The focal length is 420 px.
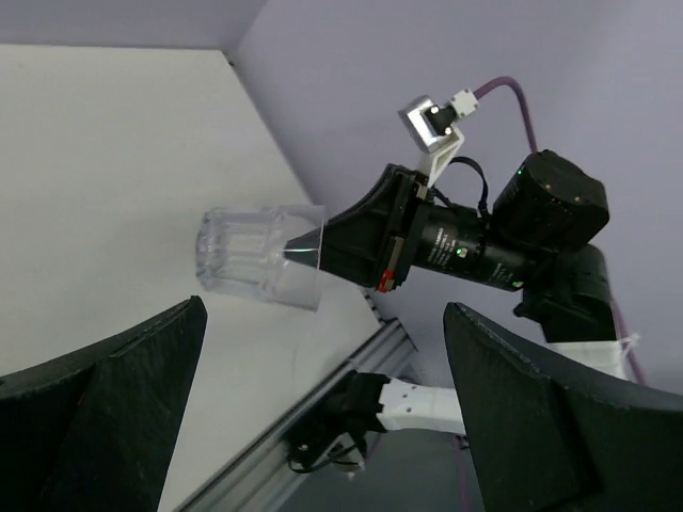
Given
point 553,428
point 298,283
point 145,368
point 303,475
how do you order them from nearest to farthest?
point 553,428
point 145,368
point 298,283
point 303,475

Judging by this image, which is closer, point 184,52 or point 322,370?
point 322,370

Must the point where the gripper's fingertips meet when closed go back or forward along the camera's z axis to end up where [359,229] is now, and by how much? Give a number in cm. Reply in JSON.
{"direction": "forward", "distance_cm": 19.4}

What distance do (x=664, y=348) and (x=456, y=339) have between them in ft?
2.351

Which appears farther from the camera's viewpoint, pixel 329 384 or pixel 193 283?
pixel 329 384

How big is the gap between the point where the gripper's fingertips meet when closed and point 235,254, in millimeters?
162

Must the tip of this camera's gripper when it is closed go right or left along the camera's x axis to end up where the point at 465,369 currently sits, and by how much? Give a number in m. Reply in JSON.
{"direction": "right", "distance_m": 0.043}

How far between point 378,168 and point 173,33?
467 millimetres

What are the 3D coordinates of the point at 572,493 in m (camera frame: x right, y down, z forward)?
(0.040, 0.040, 0.070)

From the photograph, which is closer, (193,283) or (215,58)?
(193,283)

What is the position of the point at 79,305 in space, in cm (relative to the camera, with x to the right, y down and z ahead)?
(-34.5, 6.2, 54.9)

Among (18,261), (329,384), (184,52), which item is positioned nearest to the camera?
(18,261)

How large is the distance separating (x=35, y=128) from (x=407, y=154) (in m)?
0.600

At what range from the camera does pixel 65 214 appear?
580 mm

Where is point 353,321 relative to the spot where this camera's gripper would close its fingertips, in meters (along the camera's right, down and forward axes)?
(0.035, 0.112, 0.717)

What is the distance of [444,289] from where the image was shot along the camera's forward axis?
84.8cm

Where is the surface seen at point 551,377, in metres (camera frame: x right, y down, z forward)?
(0.041, 0.023, 0.080)

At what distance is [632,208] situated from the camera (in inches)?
24.15

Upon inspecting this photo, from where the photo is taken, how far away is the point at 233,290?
30.8 cm

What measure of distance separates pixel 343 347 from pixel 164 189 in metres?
0.435

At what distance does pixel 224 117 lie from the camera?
84.2cm

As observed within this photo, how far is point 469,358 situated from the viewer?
0.121 meters

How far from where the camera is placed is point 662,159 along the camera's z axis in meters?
0.573

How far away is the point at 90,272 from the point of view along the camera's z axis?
573mm

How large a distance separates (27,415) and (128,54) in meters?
0.852

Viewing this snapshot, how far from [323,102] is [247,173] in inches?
8.51

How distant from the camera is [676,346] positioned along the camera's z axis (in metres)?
0.645
